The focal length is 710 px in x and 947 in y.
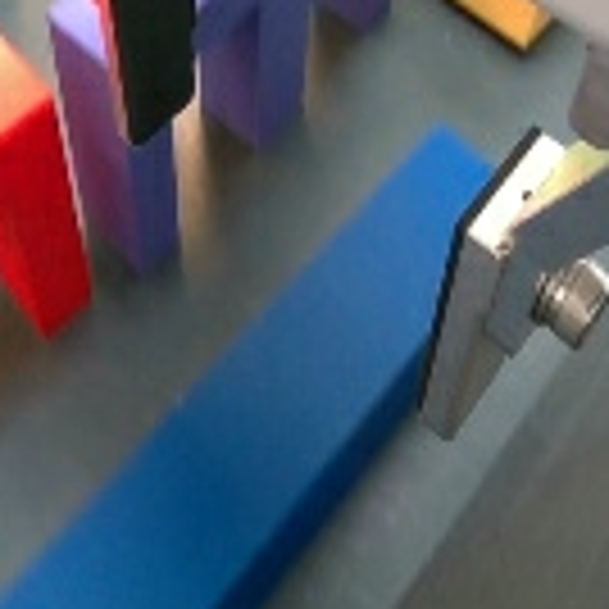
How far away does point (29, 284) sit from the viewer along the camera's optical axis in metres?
0.216

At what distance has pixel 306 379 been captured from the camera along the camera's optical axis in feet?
0.629

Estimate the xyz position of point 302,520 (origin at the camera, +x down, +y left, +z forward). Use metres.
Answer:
(0.044, 0.001, 0.188)

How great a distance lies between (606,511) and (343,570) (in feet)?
0.236

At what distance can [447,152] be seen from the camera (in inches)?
9.29

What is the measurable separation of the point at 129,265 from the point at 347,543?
0.350 ft

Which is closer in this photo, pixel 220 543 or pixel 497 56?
pixel 220 543

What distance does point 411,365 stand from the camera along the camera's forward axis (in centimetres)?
20.3

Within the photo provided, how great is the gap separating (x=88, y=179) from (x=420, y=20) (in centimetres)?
16.3

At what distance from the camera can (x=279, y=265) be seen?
0.841ft

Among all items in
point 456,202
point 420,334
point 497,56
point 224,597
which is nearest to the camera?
point 224,597

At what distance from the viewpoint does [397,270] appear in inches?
8.33

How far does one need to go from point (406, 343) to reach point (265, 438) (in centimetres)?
4.6

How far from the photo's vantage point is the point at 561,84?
0.314 metres

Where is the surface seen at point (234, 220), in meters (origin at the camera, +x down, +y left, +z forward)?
(-0.023, 0.026, 0.265)

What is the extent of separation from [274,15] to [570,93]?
5.34 inches

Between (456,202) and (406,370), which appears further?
(456,202)

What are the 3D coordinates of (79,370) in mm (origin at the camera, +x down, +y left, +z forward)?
(16, 74, 229)

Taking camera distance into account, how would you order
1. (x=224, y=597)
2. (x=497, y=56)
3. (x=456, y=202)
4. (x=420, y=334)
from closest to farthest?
1. (x=224, y=597)
2. (x=420, y=334)
3. (x=456, y=202)
4. (x=497, y=56)

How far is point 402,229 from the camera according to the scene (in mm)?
219

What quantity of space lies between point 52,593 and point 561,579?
120mm

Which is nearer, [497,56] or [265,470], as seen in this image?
[265,470]

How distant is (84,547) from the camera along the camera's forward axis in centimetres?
16.5
